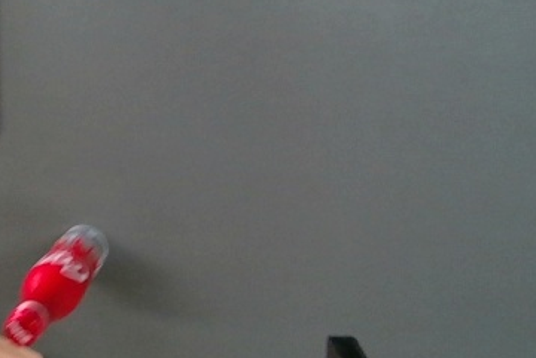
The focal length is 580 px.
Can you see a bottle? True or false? True
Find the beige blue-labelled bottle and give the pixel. I can't see the beige blue-labelled bottle here.
